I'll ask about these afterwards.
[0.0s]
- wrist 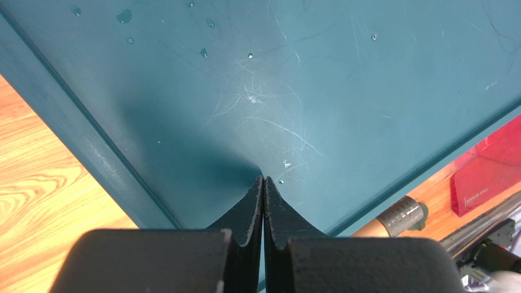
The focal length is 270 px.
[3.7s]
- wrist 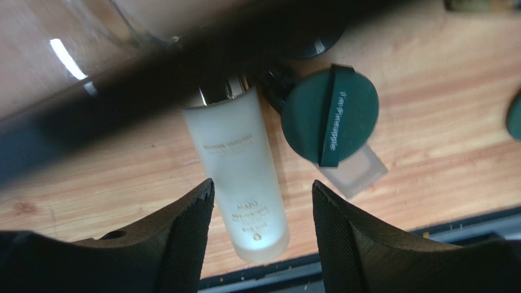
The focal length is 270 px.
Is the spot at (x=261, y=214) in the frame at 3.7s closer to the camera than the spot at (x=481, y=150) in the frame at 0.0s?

yes

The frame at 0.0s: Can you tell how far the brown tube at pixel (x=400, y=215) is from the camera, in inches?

about 10.6 inches

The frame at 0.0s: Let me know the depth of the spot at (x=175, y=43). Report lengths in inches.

about 4.6 inches

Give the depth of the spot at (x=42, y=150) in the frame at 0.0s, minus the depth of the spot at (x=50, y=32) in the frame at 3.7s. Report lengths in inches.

3.9 inches

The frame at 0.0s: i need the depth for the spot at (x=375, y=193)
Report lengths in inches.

about 7.3 inches

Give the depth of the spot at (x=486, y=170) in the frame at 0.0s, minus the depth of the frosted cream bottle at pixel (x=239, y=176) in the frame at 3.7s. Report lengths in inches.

12.7 inches

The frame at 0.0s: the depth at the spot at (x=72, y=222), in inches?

about 10.6 inches

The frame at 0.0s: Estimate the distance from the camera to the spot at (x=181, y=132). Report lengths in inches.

about 5.1 inches

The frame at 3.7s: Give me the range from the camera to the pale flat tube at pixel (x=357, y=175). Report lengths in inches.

about 6.4 inches

